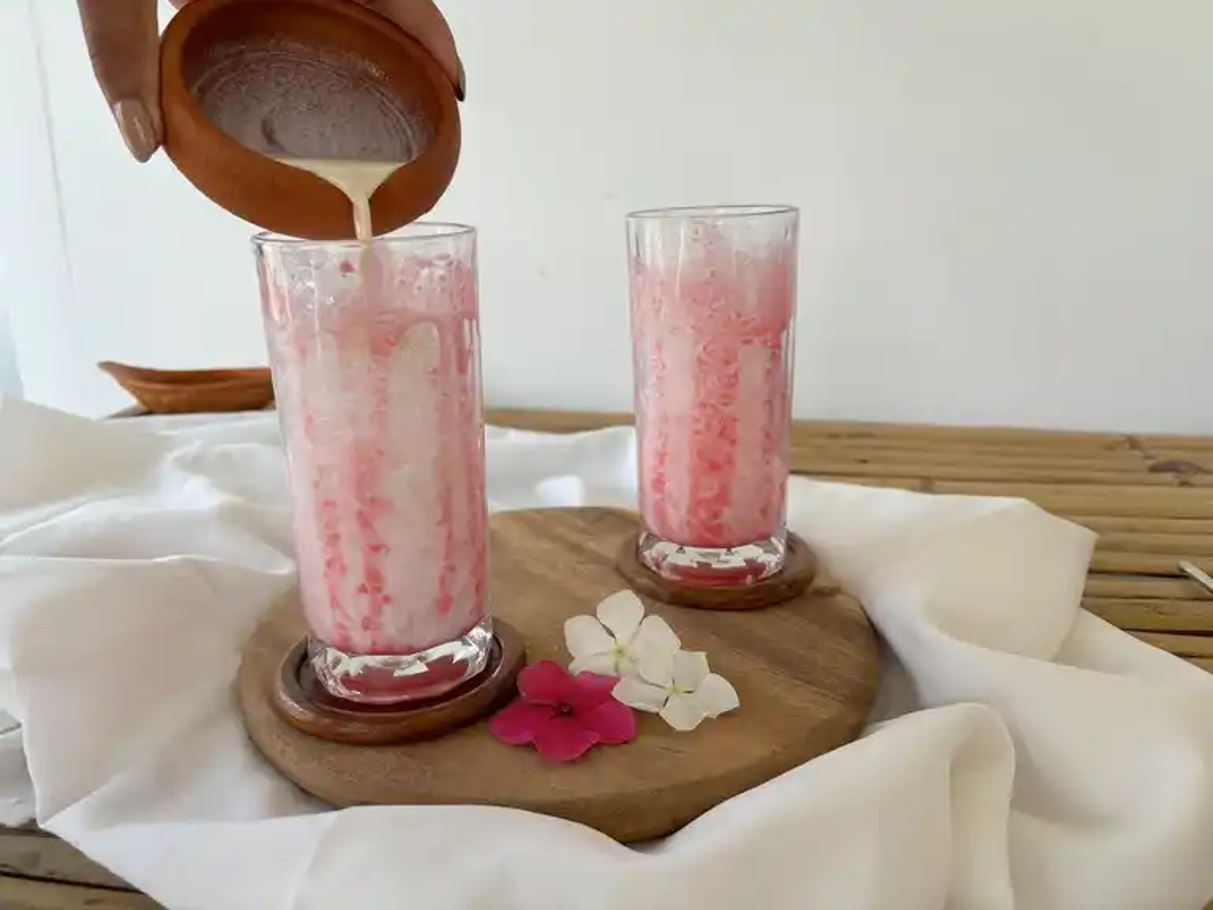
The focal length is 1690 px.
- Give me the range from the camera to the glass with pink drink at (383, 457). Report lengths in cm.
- Roughly 53.2 cm from the viewpoint.
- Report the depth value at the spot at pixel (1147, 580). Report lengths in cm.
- Looks like 67.0 cm.
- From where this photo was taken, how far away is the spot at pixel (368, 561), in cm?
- Its depth is about 54.3 cm.
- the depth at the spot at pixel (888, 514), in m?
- Roughly 0.702 m from the viewpoint.
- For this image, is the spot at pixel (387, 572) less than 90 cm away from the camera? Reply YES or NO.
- YES
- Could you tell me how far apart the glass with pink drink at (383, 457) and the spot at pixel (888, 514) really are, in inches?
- Straight line: 10.0 in.
